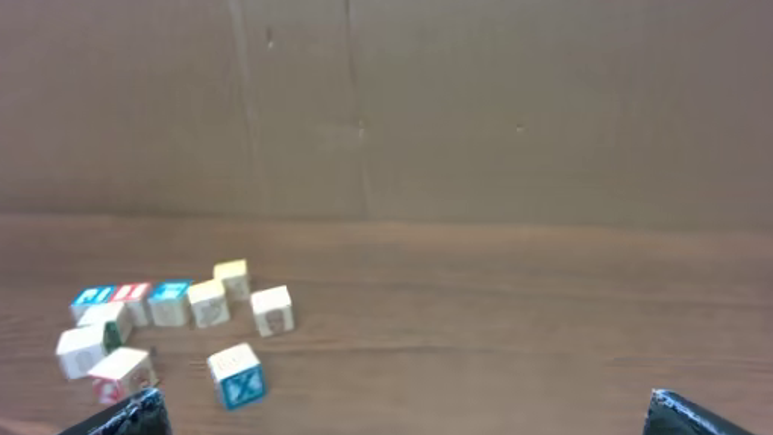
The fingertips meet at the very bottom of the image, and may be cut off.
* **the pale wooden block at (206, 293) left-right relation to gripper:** left
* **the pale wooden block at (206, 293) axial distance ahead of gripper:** 31.3 cm
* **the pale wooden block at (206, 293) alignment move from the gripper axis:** 18.2 cm to the left and 16.1 cm down
